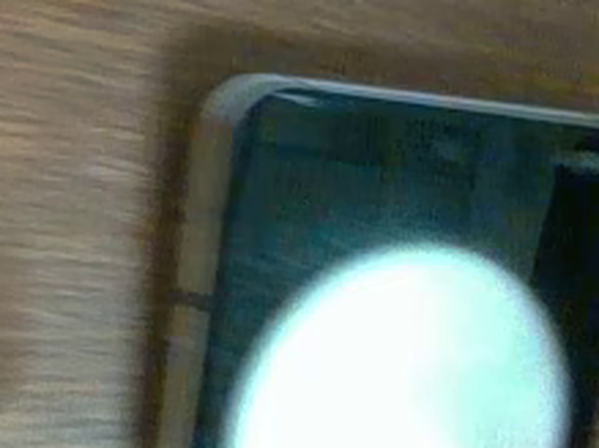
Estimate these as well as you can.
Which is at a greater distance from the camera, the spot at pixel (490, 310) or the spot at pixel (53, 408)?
the spot at pixel (490, 310)
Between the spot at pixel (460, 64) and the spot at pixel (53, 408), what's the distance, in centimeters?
7.8 centimetres
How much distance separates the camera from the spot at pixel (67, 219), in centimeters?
11.2 centimetres
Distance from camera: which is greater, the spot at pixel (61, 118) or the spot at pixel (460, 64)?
the spot at pixel (460, 64)
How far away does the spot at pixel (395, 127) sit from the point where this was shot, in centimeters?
12.4 centimetres
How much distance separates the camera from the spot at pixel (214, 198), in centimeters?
11.6 centimetres
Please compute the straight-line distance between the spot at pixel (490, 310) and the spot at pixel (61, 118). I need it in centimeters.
6.8 centimetres
